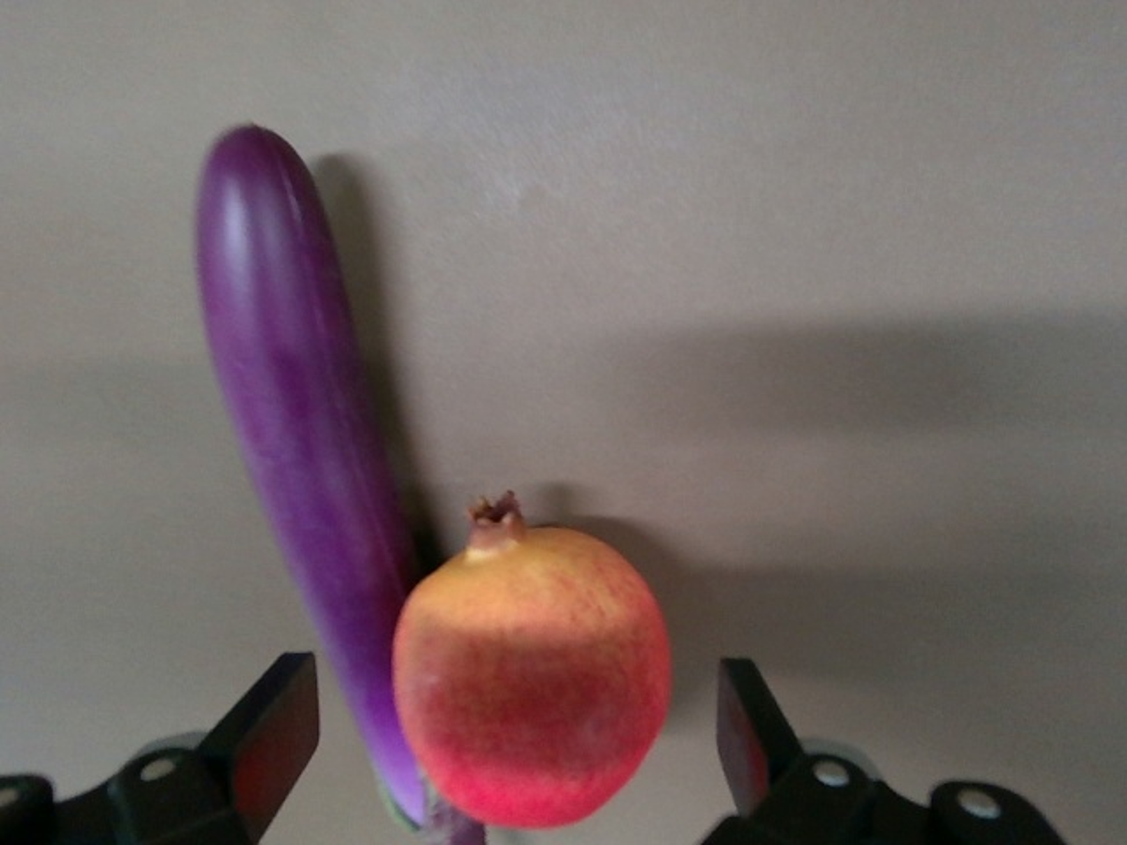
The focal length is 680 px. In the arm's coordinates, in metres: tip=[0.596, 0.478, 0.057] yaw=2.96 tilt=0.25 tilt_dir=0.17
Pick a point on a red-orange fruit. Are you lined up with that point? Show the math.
Red-orange fruit: pixel (529, 678)
Spot straight below the gripper: (523, 673)
Offset right in the image ≈ 0.003 m
Offset up in the image ≈ 0.002 m
Image right, in the arm's axes = (cos(yaw), sin(yaw)) = (cos(2.96), sin(2.96)) = (-0.984, 0.181)
Image up, in the arm's axes = (-sin(yaw), cos(yaw)) = (-0.181, -0.984)
Move = offset right * image right + offset up * image up = 0.003 * (-0.984, 0.181) + 0.002 * (-0.181, -0.984) = (-0.003, -0.001) m
New position = tip + move = (0.596, 0.478) + (-0.003, -0.001) = (0.593, 0.477) m
Distance to move = sqrt((-0.003)^2 + (-0.001)^2) = 0.003 m
Lined up (within 0.02 m)? 0.003 < 0.02, so yes
